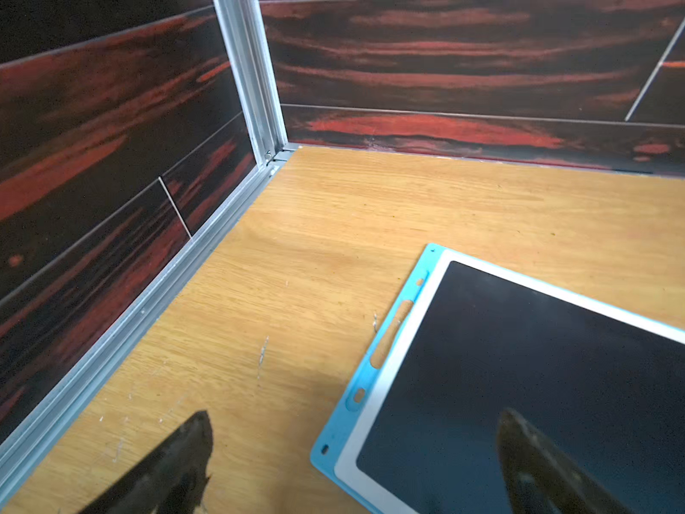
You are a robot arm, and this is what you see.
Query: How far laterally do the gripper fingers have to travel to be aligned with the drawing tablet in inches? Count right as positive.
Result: +4.6
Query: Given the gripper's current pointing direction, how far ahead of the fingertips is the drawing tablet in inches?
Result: 2.3
